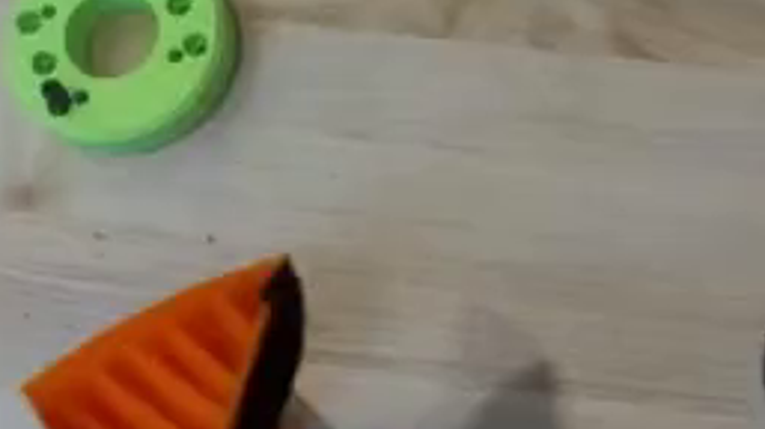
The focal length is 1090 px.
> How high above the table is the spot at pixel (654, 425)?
about 0.0 centimeters
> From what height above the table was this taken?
about 41.1 centimeters
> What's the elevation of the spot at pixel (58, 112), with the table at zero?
about 2.0 centimeters
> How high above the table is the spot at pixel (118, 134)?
about 1.9 centimeters
